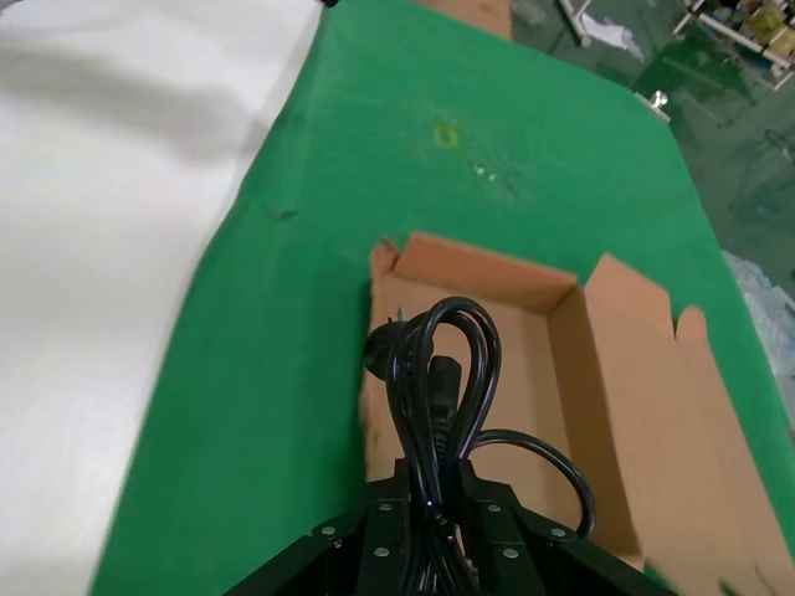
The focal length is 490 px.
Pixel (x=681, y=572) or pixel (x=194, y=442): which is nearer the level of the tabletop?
Pixel (x=194, y=442)

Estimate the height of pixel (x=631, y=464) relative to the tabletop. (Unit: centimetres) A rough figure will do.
5cm

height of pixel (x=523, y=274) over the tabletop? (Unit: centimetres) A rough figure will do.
4cm

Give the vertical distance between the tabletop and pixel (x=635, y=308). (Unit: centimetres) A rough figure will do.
3cm

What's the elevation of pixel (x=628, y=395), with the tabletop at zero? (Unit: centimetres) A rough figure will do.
4cm

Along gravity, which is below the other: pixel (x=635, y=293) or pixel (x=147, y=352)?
Pixel (x=147, y=352)

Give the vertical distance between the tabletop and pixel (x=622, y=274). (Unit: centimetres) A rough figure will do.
5cm

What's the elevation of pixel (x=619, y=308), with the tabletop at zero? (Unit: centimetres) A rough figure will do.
4cm

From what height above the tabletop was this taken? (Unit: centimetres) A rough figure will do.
35cm

